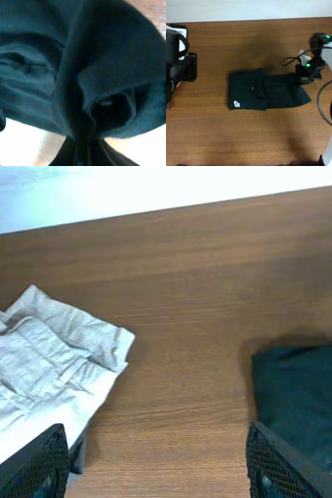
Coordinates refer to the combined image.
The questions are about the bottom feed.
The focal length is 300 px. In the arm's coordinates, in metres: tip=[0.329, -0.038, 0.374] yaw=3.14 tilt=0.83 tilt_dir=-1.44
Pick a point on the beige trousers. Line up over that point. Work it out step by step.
Beige trousers: pixel (11, 383)
Spot straight below the gripper: (195, 445)
Error right in the picture ≈ -0.257 m
Error up in the picture ≈ 0.081 m
Picture right, in the arm's axes = (cos(yaw), sin(yaw)) = (cos(3.14), sin(3.14)) = (-1.000, 0.002)
Picture up, in the arm's axes = (-sin(yaw), cos(yaw)) = (-0.002, -1.000)
Move = error right * picture right + error up * picture up = -0.257 * (-1.000, 0.002) + 0.081 * (-0.002, -1.000) = (0.257, -0.082) m
Goal = tip + move = (0.329, -0.038) + (0.257, -0.082) = (0.586, -0.120) m
Length of the move = sqrt(0.257^2 + (-0.082)^2) = 0.270 m
Lined up already (within 0.02 m)? 0.270 >= 0.02, so no
